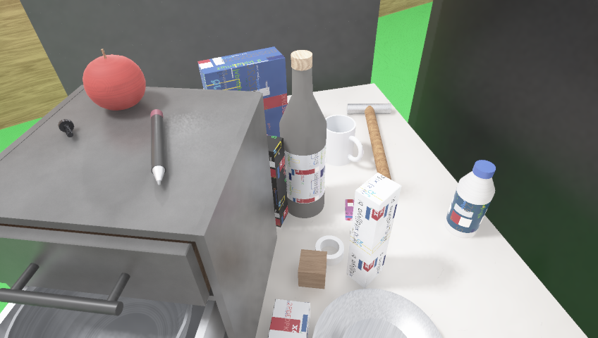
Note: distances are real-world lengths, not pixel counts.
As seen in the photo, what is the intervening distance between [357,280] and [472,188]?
0.231 metres

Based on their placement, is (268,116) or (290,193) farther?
(268,116)

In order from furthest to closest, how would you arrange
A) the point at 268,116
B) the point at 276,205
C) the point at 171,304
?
1. the point at 268,116
2. the point at 276,205
3. the point at 171,304

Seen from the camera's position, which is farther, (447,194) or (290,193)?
(447,194)

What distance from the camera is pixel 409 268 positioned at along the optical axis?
58.8 centimetres

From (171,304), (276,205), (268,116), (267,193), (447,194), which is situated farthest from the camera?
(268,116)

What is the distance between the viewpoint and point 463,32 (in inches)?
33.63

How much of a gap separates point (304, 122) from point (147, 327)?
1.103 feet

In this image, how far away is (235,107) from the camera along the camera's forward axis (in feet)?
1.403

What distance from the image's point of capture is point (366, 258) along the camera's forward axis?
51.7cm

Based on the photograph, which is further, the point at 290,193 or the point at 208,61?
the point at 208,61

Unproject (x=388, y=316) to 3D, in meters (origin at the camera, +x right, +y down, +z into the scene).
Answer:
(0.128, 0.212, 0.521)

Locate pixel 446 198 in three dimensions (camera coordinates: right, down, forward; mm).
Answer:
(287, 57, 704)

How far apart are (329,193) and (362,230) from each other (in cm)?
23.5

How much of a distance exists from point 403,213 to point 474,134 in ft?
1.154

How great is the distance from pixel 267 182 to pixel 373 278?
0.228 m

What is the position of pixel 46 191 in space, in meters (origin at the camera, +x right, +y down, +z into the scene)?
(-0.227, 0.021, 0.327)

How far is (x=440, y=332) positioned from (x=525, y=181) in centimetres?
41.3

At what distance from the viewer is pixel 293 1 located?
0.904 m

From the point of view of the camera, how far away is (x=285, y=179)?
0.626 m

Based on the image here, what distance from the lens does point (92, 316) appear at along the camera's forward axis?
0.416 m

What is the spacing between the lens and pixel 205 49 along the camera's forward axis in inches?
36.55

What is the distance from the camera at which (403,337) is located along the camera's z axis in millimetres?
501
